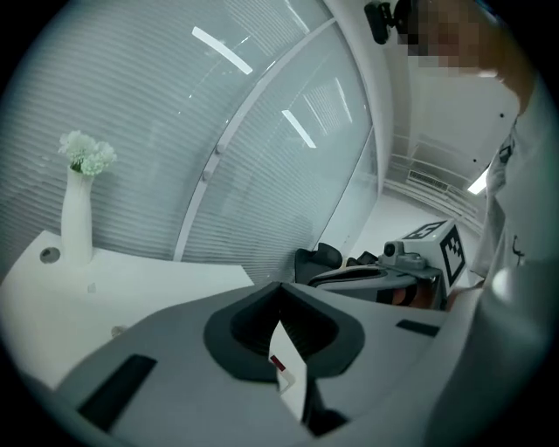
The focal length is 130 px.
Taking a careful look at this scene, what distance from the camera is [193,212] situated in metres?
0.40

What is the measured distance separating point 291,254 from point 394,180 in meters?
3.37

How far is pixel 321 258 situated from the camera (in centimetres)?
104.4

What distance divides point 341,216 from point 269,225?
999 millimetres

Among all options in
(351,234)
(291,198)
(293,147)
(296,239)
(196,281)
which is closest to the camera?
(196,281)

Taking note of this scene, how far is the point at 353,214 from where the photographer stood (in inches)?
66.43

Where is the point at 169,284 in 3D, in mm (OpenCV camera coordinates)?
(-328, 183, 300)

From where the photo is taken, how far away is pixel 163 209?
35.2cm

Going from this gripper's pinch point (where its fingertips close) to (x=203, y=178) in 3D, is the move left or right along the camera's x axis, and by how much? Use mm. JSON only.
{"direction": "left", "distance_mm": 251}

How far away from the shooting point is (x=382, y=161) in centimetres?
178.4

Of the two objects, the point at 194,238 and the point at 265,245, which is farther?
the point at 265,245

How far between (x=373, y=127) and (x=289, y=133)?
128.9 cm

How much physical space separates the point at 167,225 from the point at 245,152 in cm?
39.1

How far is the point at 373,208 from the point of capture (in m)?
2.83

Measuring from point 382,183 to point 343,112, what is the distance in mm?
2588

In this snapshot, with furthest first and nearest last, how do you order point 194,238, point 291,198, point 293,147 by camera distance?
point 291,198
point 293,147
point 194,238

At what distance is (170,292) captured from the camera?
0.919 feet

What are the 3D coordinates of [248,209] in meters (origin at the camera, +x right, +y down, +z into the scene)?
(-0.142, -0.056, 0.581)

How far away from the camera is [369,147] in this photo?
3.977ft

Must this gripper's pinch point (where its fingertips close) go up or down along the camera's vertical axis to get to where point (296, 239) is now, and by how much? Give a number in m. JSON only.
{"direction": "down", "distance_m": 0.074}

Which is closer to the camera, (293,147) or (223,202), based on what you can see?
(223,202)

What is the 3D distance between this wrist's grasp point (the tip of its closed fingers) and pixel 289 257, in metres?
0.92

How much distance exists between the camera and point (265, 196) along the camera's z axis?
0.61m

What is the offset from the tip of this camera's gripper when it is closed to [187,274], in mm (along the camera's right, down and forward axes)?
(-323, 125, 267)

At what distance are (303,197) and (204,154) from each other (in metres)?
0.59

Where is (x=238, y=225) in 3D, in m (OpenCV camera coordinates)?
(-0.187, 0.015, 0.582)

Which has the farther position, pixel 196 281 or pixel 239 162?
pixel 239 162
